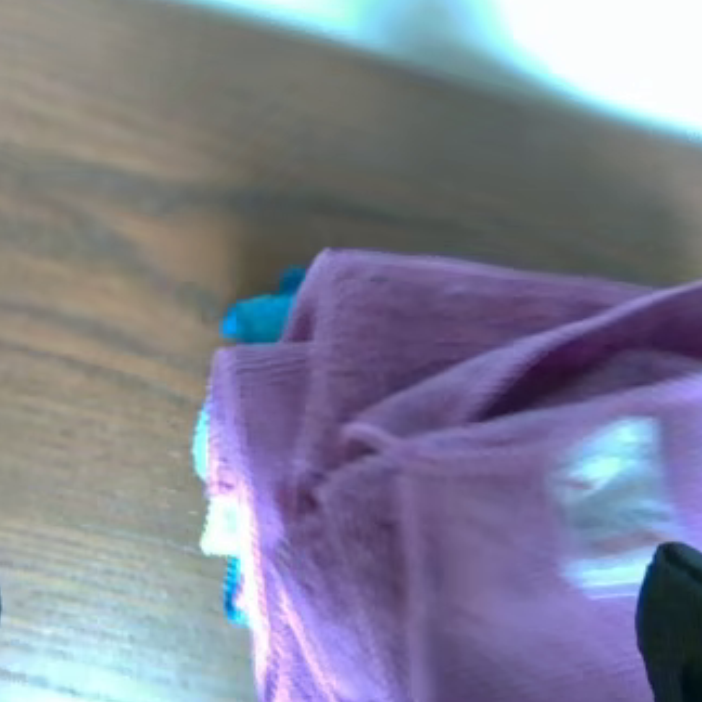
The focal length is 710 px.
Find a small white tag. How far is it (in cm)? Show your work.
Pixel: (612, 473)
Opposite edges: (564, 517), (669, 500)
Apparent span = √((669 − 564)² + (517 − 500)²) = 106 px
Physical span ≈ 2.2 cm
Distance from the camera = focal length × physical span / apparent span = 710 × 2.2 / 106 = 14.7 cm
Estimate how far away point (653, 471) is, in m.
0.143
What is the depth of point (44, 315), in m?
0.263
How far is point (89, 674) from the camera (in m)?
0.242
